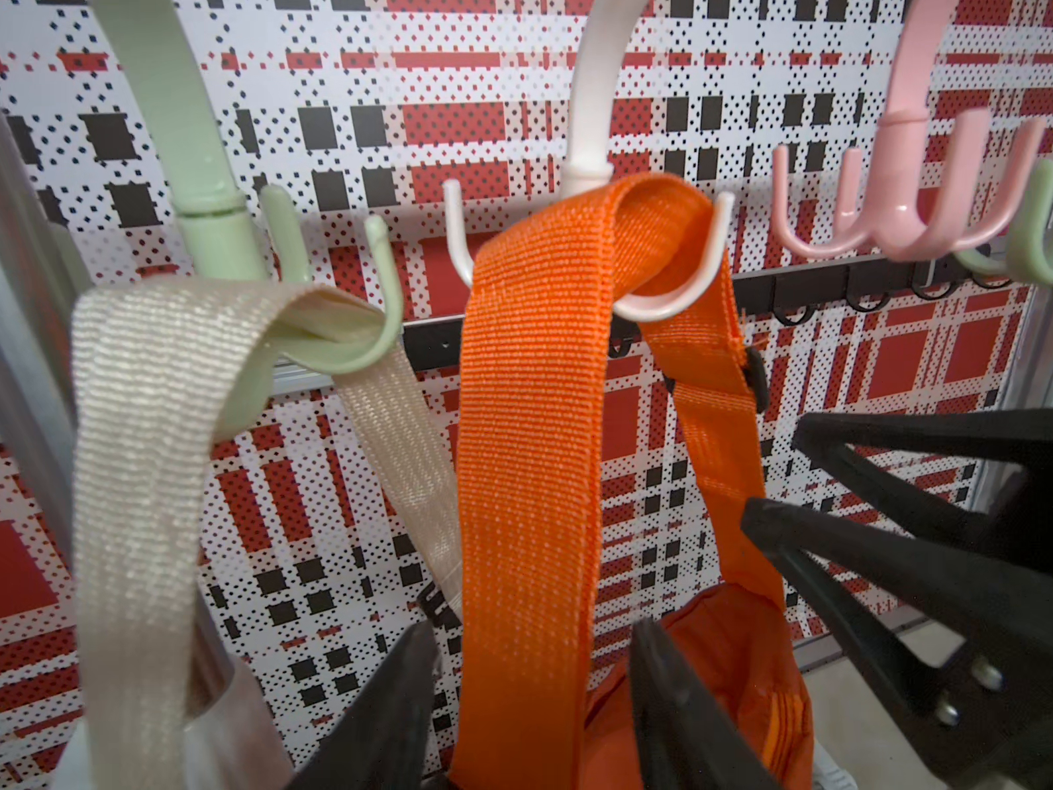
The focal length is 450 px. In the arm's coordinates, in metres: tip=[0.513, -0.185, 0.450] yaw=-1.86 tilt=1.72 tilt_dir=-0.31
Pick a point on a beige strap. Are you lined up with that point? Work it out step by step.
Beige strap: at (140, 413)
Where the gripper would land if lowered straight down: (535, 710)
Error right in the picture ≈ -0.054 m
Error up in the picture ≈ -0.012 m (measured parallel to the ground, though from here the point appears above the landing spot)
Picture right, in the arm's axes = (cos(yaw), sin(yaw)) = (cos(-1.86), sin(-1.86)) = (-0.285, -0.958)
Picture up, in the arm's axes = (-sin(yaw), cos(yaw)) = (0.958, -0.285)
Move = error right × picture right + error up × picture up = -0.054 × (-0.285, -0.958) + (-0.012) × (0.958, -0.285) = (0.004, 0.055) m
Goal = tip + move = (0.513, -0.185) + (0.004, 0.055) = (0.517, -0.130) m
Distance to move = √(0.004² + 0.055²) = 0.055 m
Lined up (within 0.02 m)? 0.055 ≥ 0.02, so no
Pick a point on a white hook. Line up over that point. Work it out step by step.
White hook: at (592, 151)
Where the gripper would land if lowered straight down: (535, 710)
Error right in the picture ≈ 0.027 m
Error up in the picture ≈ 0.058 m
Picture right, in the arm's axes = (cos(yaw), sin(yaw)) = (cos(-1.86), sin(-1.86)) = (-0.285, -0.958)
Picture up, in the arm's axes = (-sin(yaw), cos(yaw)) = (0.958, -0.285)
Move = error right × picture right + error up × picture up = 0.027 × (-0.285, -0.958) + 0.058 × (0.958, -0.285) = (0.048, -0.042) m
Goal = tip + move = (0.513, -0.185) + (0.048, -0.042) = (0.561, -0.227) m
Distance to move = √(0.048² + (-0.042)²) = 0.064 m
Already lined up (within 0.02 m)? 0.064 ≥ 0.02, so no
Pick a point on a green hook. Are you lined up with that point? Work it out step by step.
Green hook: at (209, 227)
Where the gripper would land if lowered straight down: (535, 710)
Error right in the picture ≈ -0.063 m
Error up in the picture ≈ 0.029 m
Picture right, in the arm's axes = (cos(yaw), sin(yaw)) = (cos(-1.86), sin(-1.86)) = (-0.285, -0.958)
Picture up, in the arm's axes = (-sin(yaw), cos(yaw)) = (0.958, -0.285)
Move = error right × picture right + error up × picture up = -0.063 × (-0.285, -0.958) + 0.029 × (0.958, -0.285) = (0.046, 0.052) m
Goal = tip + move = (0.513, -0.185) + (0.046, 0.052) = (0.559, -0.133) m
Distance to move = √(0.046² + 0.052²) = 0.069 m
Lined up (within 0.02 m)? 0.069 ≥ 0.02, so no
